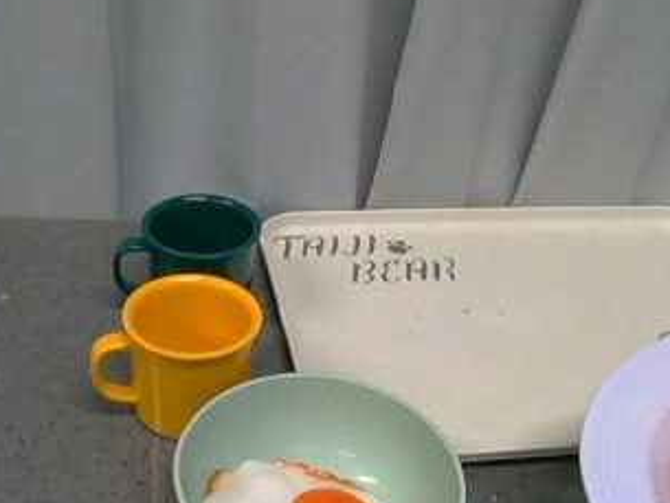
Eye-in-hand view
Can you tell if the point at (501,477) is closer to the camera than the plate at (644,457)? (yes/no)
no
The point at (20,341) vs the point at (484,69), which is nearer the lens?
point at (20,341)
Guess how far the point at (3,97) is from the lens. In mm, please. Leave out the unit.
626
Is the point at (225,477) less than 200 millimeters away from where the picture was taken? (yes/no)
no
